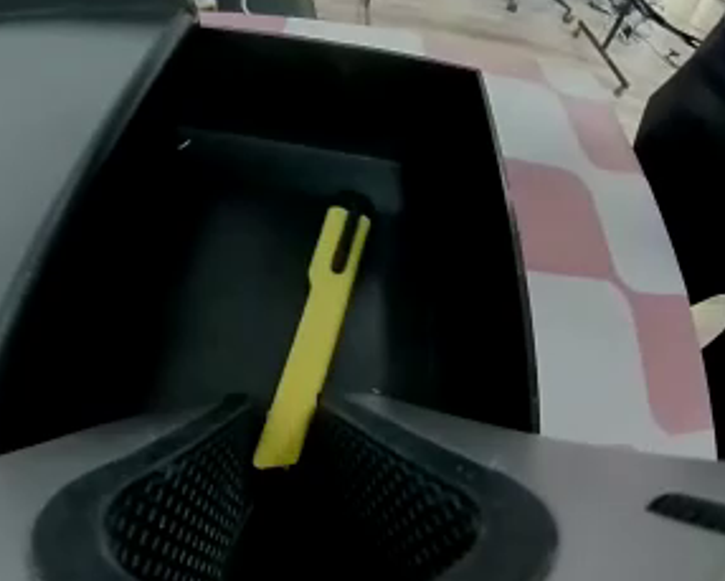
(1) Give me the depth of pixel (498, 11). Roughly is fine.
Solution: Approx. 1.6 metres.
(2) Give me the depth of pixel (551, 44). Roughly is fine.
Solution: Approx. 1.5 metres.
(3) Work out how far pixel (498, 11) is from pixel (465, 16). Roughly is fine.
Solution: Approx. 0.2 metres.
